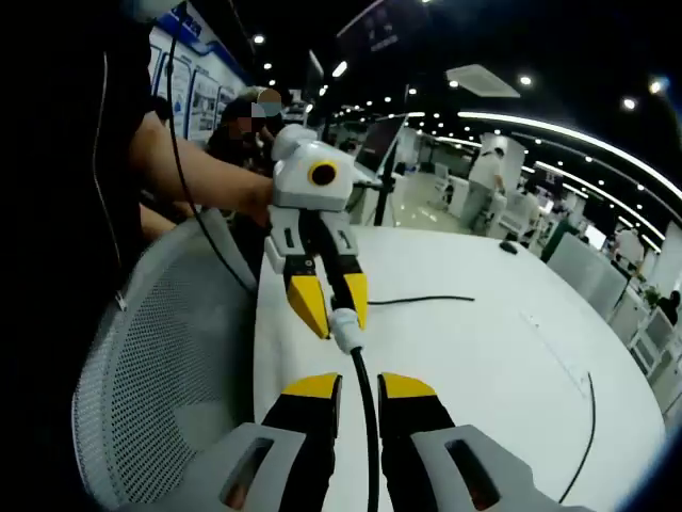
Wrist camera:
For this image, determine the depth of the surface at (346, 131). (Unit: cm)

465.6 cm.

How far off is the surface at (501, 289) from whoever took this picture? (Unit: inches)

20.6 in.

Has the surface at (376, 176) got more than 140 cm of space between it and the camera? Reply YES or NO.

NO.

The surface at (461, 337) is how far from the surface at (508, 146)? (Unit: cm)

653.3 cm.

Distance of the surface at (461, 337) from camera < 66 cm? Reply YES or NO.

YES.

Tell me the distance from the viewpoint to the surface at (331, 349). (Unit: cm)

29.9 cm.

